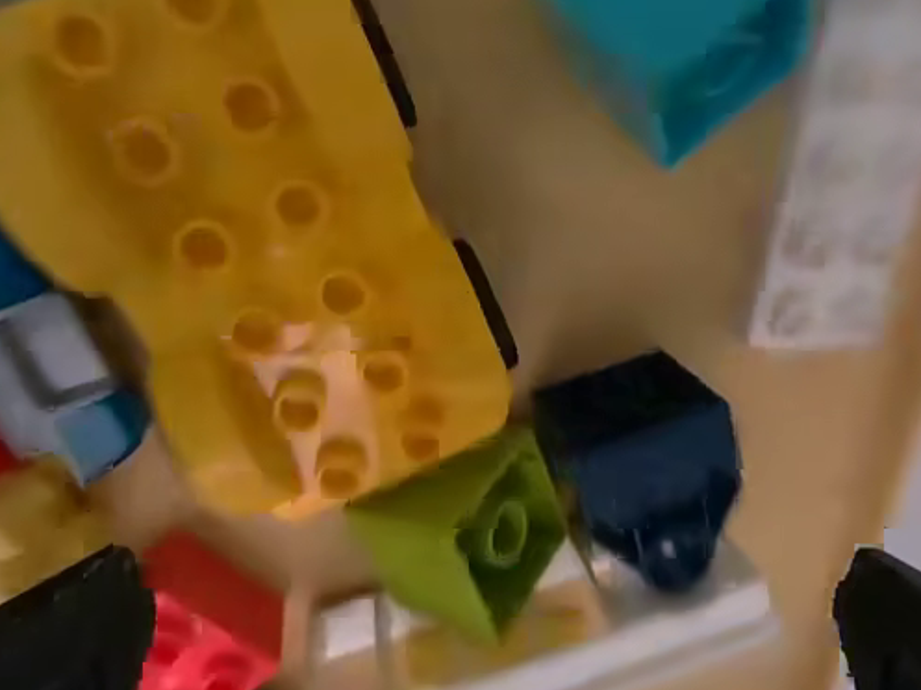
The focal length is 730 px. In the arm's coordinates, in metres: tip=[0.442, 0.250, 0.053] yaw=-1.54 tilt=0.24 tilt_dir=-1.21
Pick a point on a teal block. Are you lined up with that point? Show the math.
Teal block: at (688, 6)
Spot straight below the gripper: (434, 428)
Gap right in the image ≈ 0.046 m
Gap up in the image ≈ 0.073 m
Image right, in the arm's axes = (cos(yaw), sin(yaw)) = (cos(-1.54), sin(-1.54)) = (0.031, -1.000)
Image up, in the arm's axes = (-sin(yaw), cos(yaw)) = (1.000, 0.031)
Move = gap right · image right + gap up · image up = 0.046 · (0.031, -1.000) + 0.073 · (1.000, 0.031) = (0.074, -0.044) m
Target = tip + move = (0.442, 0.250) + (0.074, -0.044) = (0.516, 0.206) m
Distance to move = √(0.074² + (-0.044)²) = 0.086 m
Lined up (within 0.02 m)? 0.086 ≥ 0.02, so no
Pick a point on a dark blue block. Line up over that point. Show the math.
Dark blue block: at (640, 455)
Spot straight below the gripper: (434, 428)
Gap right in the image ≈ 0.039 m
Gap up in the image ≈ -0.008 m
Image right, in the arm's axes = (cos(yaw), sin(yaw)) = (cos(-1.54), sin(-1.54)) = (0.031, -1.000)
Image up, in the arm's axes = (-sin(yaw), cos(yaw)) = (1.000, 0.031)
Move = gap right · image right + gap up · image up = 0.039 · (0.031, -1.000) + (-0.008) · (1.000, 0.031) = (-0.007, -0.039) m
Target = tip + move = (0.442, 0.250) + (-0.007, -0.039) = (0.435, 0.211) m
Distance to move = √((-0.007)² + (-0.039)²) = 0.040 m
Lined up to begin with (within 0.02 m)? 0.040 ≥ 0.02, so no
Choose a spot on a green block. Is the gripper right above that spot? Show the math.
Green block: at (473, 535)
Spot straight below the gripper: (434, 428)
Gap right in the image ≈ 0.007 m
Gap up in the image ≈ -0.026 m
Image right, in the arm's axes = (cos(yaw), sin(yaw)) = (cos(-1.54), sin(-1.54)) = (0.031, -1.000)
Image up, in the arm's axes = (-sin(yaw), cos(yaw)) = (1.000, 0.031)
Move = gap right · image right + gap up · image up = 0.007 · (0.031, -1.000) + (-0.026) · (1.000, 0.031) = (-0.026, -0.008) m
Target = tip + move = (0.442, 0.250) + (-0.026, -0.008) = (0.416, 0.242) m
Distance to move = √((-0.026)² + (-0.008)²) = 0.027 m
Lined up (within 0.02 m)? 0.027 ≥ 0.02, so no
